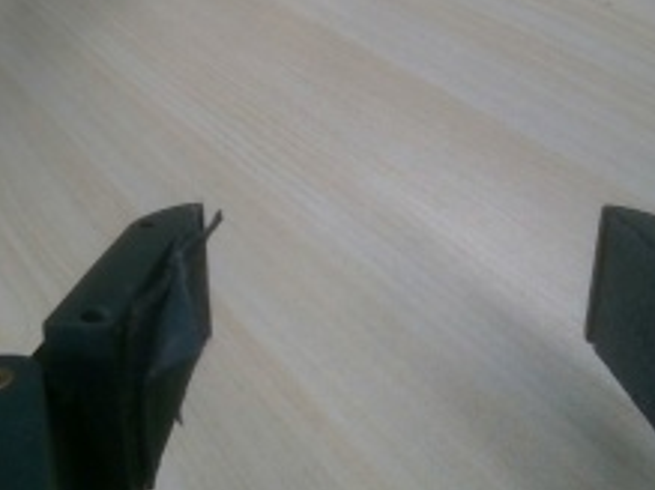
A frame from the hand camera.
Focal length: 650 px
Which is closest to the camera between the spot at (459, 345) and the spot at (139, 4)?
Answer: the spot at (459, 345)
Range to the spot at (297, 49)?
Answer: 20.2cm
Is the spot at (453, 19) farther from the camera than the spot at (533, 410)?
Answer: yes
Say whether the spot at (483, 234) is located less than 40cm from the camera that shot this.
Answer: yes
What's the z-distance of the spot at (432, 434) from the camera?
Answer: 13.6cm
